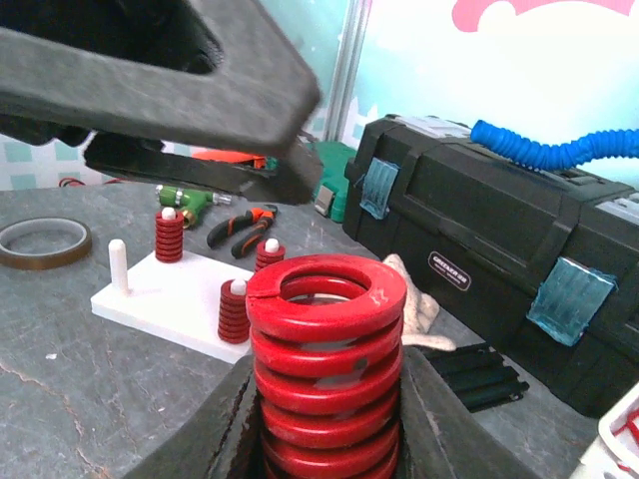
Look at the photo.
> Length of the straight line joining the point at x=291, y=412 and the point at x=472, y=76 (cm)? Spell it out.
Sixty-five centimetres.
> camera to the point at x=370, y=199 distance pls
[cm] Spell it out.
Fifty-one centimetres.
> How far from the camera would you say the point at x=361, y=80 is (cm)? Spell it out.
Seventy-eight centimetres.
> Going by depth from the camera, is the point at x=472, y=76 the nearer one relative to the point at x=260, y=107?
No.
> Depth check: is the point at x=459, y=128 in front of the point at x=319, y=274 from the camera's point of view?
No.
> The point at x=291, y=412: less than 3.4 centimetres from camera?
No.
> How far does the point at x=260, y=107 sit from the point at x=361, y=80 (cm)? Spell it out.
Seventy-seven centimetres.
